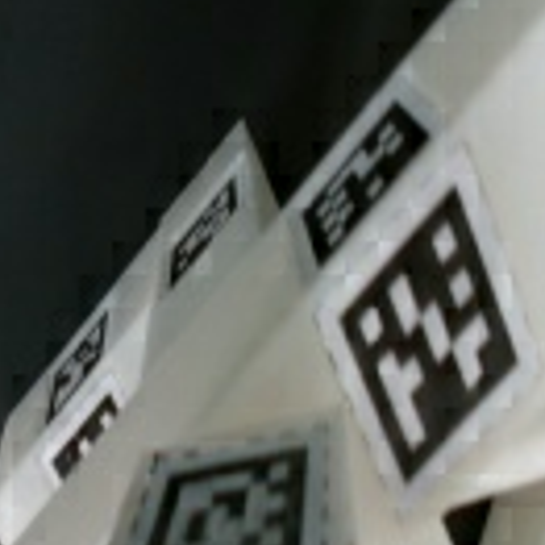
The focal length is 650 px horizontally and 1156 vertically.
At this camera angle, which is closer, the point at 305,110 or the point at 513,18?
the point at 513,18

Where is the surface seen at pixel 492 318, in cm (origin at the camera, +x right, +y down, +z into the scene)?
(3.3, 0.4, 10.4)

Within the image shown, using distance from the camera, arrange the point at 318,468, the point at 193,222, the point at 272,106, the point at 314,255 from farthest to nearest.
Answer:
the point at 272,106 > the point at 193,222 > the point at 314,255 > the point at 318,468

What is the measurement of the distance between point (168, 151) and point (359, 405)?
0.106 meters

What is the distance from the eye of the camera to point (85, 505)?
4.61 inches

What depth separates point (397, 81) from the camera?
0.119 m

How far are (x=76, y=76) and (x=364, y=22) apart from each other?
0.084 metres

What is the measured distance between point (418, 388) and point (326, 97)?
101mm

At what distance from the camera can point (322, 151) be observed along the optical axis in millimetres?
200

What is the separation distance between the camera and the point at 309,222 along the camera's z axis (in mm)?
114

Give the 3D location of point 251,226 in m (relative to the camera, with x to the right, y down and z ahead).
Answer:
(-0.005, -0.006, 0.145)

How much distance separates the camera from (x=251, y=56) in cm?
19.2

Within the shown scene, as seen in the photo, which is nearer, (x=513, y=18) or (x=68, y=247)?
(x=513, y=18)

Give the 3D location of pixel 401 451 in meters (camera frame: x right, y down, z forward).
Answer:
(0.020, 0.016, 0.106)

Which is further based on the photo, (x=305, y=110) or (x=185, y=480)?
(x=305, y=110)

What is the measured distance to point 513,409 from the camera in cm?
10.7

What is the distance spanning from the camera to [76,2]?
0.184m

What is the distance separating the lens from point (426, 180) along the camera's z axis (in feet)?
0.323

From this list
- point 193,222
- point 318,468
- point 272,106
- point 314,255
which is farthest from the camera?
point 272,106

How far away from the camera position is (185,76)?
0.191m

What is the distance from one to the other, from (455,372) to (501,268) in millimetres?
11

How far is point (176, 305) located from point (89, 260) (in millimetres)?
58

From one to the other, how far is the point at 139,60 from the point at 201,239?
45 millimetres
